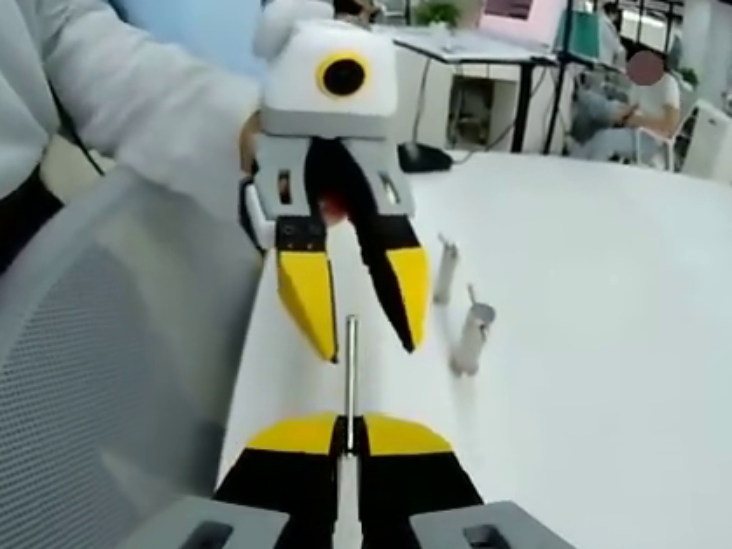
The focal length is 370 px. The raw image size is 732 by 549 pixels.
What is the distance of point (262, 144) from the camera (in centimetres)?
19.1

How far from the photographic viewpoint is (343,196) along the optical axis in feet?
0.74

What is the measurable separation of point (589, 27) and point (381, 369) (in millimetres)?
1899

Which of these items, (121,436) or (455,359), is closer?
(121,436)

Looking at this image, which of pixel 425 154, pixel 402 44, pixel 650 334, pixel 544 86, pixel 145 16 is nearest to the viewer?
pixel 650 334

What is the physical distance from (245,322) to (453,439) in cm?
21.7

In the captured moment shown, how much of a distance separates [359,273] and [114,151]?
0.26 metres

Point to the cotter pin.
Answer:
(350, 371)

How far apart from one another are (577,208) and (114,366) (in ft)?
1.90

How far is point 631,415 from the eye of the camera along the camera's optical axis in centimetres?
23.9

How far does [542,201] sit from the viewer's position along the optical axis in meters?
0.49

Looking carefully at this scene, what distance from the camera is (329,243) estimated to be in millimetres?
408

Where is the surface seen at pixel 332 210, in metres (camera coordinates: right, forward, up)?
(-0.021, 0.236, 0.041)

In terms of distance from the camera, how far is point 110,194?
22.2 cm

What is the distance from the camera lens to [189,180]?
0.27m

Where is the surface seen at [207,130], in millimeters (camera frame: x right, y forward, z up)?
(-122, 251, 111)

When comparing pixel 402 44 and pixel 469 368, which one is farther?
pixel 402 44

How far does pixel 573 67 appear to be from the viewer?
1.61m
